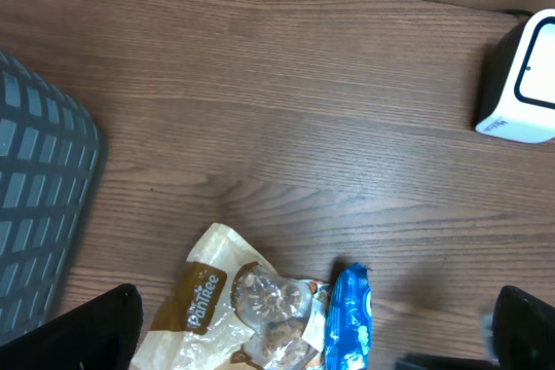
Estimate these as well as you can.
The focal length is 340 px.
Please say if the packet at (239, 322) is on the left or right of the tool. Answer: It's left for the packet at (239, 322).
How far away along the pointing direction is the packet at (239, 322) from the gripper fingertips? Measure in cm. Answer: 17.9 cm along the approach axis.
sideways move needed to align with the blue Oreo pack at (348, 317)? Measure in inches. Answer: It comes to 1.5 in right.
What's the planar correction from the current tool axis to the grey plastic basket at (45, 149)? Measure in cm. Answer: It's 22.3 cm left and 2.2 cm down in the gripper's frame.
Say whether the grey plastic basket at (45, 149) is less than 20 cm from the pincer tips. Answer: no
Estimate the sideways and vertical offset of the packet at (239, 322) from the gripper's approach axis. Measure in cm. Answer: The alignment correction needed for the packet at (239, 322) in the tool frame is 7.7 cm left and 21.0 cm down.
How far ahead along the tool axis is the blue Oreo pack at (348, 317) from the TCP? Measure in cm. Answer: 18.3 cm ahead.
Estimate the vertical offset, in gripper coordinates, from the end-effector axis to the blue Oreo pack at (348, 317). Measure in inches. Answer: The up/down move of the end effector in its own frame that lines it up with the blue Oreo pack at (348, 317) is 8.1 in down.
